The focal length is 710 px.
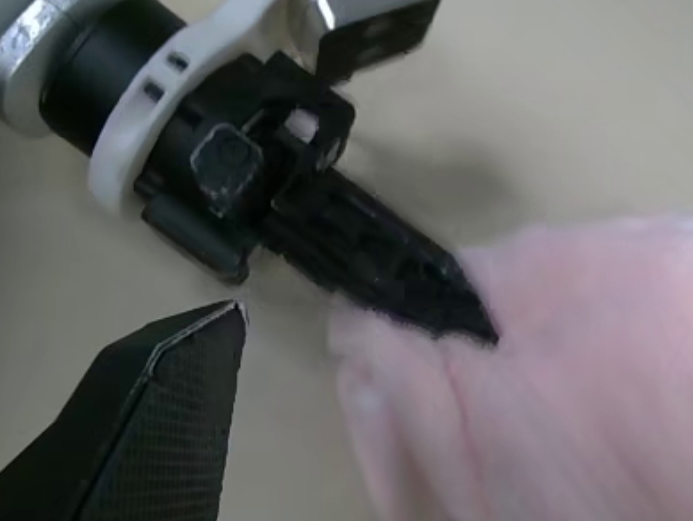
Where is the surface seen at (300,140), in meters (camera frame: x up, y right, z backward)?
(0.032, -0.012, -0.189)

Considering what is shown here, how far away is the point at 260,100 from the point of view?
18.4 cm

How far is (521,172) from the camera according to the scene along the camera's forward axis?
0.967 ft

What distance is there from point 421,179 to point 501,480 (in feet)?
0.45

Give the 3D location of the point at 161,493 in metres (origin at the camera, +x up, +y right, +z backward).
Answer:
(-0.024, -0.019, -0.073)

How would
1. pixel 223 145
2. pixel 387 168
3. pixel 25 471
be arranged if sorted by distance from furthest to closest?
pixel 387 168 > pixel 223 145 > pixel 25 471

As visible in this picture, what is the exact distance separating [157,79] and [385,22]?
67mm

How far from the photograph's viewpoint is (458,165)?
29.3cm

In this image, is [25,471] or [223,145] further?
[223,145]

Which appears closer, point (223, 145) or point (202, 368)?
point (202, 368)

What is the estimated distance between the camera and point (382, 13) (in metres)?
0.20

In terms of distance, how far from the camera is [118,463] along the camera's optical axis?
66mm

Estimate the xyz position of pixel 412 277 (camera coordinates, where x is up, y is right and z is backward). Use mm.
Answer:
(-5, 18, -189)

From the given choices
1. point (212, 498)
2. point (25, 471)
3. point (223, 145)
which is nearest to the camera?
point (25, 471)

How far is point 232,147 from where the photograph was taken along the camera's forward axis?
0.18 metres

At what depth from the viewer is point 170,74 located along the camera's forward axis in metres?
0.18

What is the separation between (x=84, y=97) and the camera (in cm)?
18.9

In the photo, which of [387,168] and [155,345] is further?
[387,168]

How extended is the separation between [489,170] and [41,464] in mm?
251

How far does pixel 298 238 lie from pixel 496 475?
81mm

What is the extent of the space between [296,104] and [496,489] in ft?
0.37

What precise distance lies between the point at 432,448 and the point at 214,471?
106 millimetres

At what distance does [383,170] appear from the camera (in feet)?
0.93
